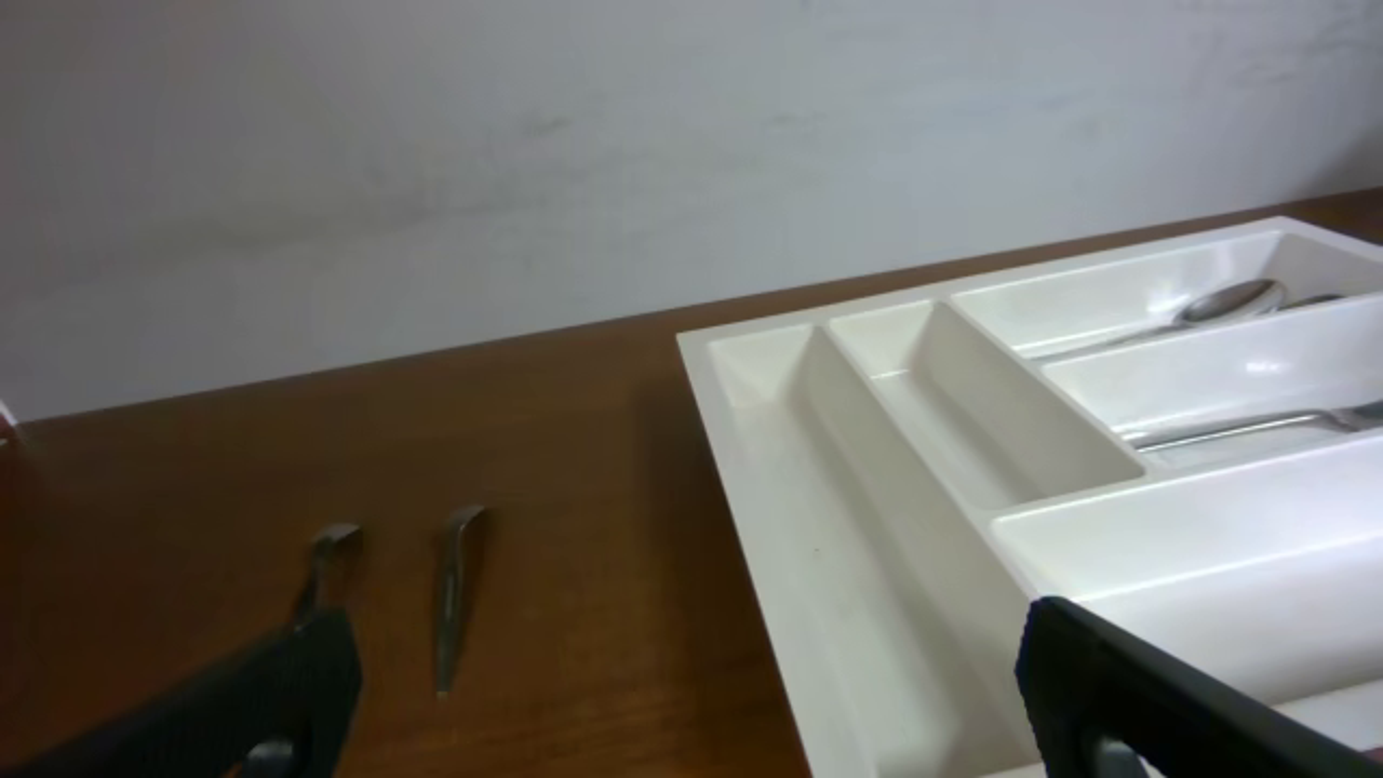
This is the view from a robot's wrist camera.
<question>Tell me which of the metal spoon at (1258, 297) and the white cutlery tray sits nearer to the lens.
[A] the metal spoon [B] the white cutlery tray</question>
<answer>[B] the white cutlery tray</answer>
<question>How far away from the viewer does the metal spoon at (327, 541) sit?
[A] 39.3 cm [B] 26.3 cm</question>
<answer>[A] 39.3 cm</answer>
